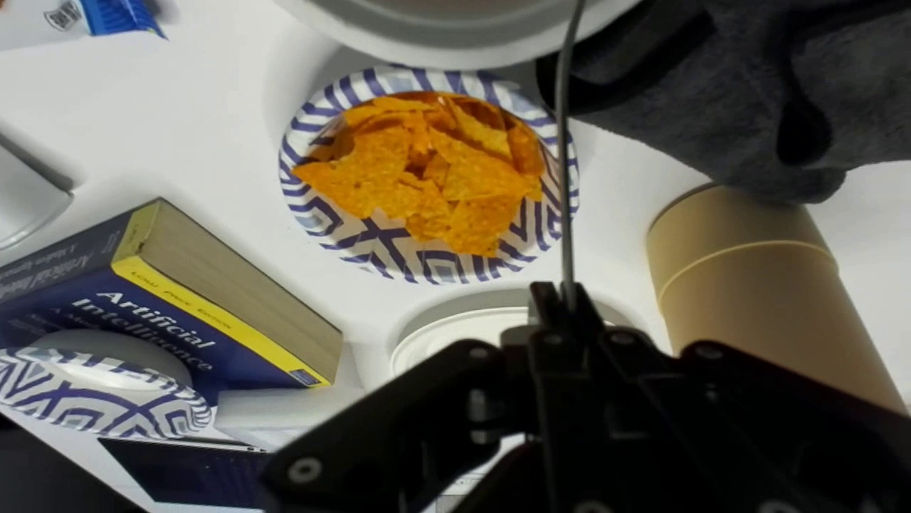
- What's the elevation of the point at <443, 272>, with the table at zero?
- 34 mm
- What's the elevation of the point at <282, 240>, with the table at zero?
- 0 mm
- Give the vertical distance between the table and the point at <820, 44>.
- 41 mm
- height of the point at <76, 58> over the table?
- 0 mm
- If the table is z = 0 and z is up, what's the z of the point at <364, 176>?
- 27 mm
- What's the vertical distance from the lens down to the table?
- 223 mm
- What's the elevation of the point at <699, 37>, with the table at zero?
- 27 mm
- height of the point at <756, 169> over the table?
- 28 mm
